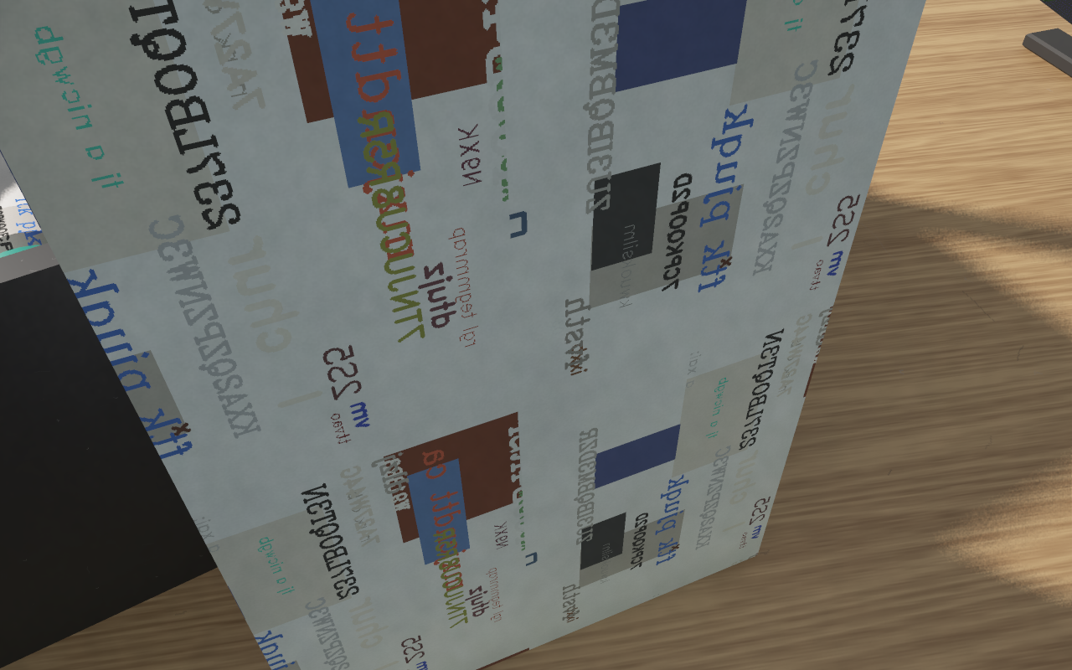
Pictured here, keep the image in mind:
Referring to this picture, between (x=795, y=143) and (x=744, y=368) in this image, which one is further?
(x=744, y=368)

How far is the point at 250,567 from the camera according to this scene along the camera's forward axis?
0.24 meters

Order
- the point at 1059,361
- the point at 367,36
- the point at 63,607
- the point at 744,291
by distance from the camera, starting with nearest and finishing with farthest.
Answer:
the point at 367,36
the point at 744,291
the point at 63,607
the point at 1059,361

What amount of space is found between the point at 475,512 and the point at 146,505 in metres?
0.14

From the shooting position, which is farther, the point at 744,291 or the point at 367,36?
the point at 744,291

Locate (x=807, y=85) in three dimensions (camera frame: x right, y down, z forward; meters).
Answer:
(0.064, -0.059, 0.206)

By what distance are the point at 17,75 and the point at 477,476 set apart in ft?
0.52

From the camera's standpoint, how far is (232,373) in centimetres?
19.4

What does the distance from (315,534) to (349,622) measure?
5.2 cm

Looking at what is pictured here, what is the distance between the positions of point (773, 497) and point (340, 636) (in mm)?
171

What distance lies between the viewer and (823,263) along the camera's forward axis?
0.836 feet

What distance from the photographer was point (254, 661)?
345 millimetres

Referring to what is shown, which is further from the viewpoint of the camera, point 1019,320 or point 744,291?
point 1019,320

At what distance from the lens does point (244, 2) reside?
0.470 feet

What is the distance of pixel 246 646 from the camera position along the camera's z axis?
350mm

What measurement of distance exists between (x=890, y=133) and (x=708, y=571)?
0.38 meters

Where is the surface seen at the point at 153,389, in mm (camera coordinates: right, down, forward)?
(-82, 12, 188)

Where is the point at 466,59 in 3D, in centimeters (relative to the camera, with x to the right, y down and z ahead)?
(-1.3, -5.2, 16.6)

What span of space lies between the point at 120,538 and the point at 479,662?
0.15m

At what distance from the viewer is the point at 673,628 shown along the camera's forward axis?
1.155ft

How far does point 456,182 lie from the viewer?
0.18m

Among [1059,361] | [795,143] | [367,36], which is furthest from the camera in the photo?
[1059,361]

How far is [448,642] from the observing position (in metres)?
0.32
